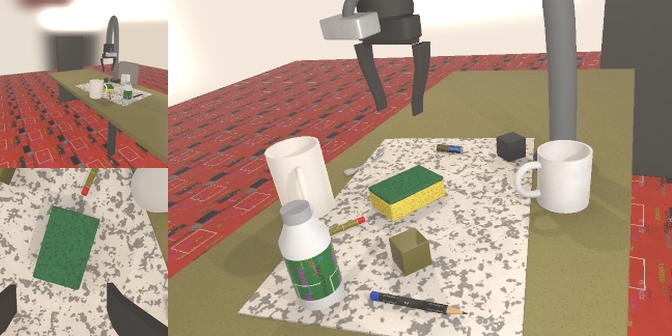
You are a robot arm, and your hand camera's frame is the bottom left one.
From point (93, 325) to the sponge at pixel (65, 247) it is 14.0 centimeters.
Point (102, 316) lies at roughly 28.4 centimeters from the camera.
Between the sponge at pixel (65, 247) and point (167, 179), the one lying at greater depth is the sponge at pixel (65, 247).
